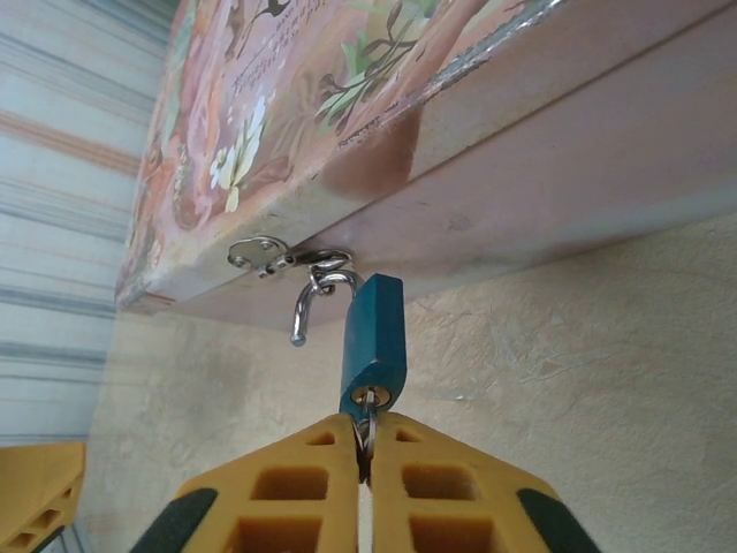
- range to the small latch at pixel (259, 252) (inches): 4.8
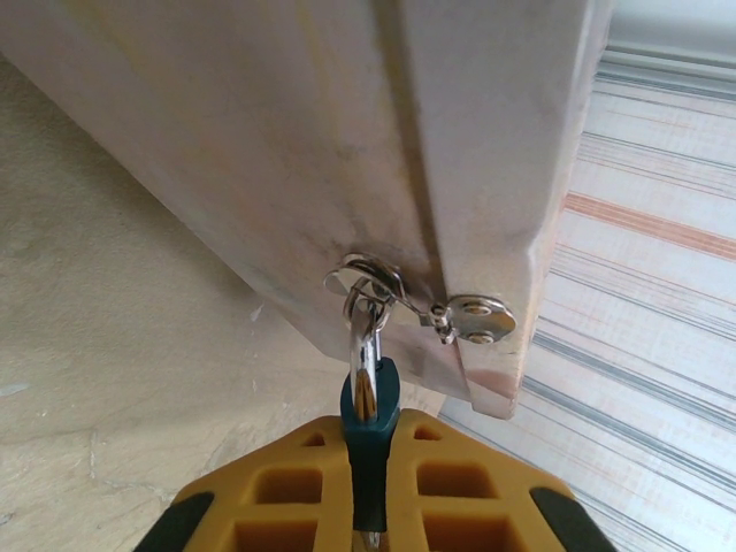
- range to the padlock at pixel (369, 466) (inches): 3.1
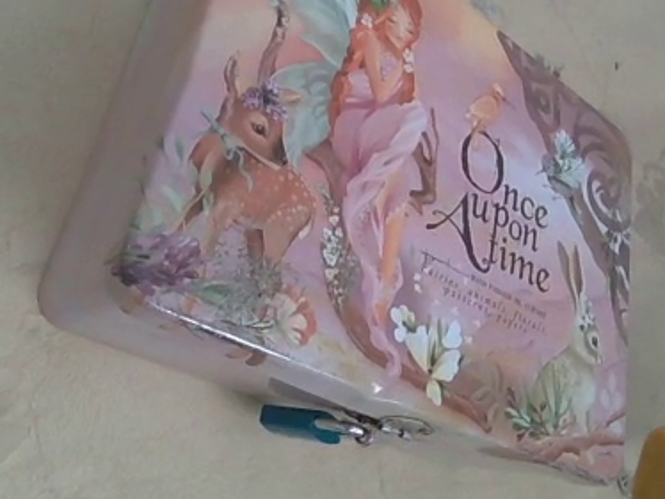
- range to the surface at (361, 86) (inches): 9.9
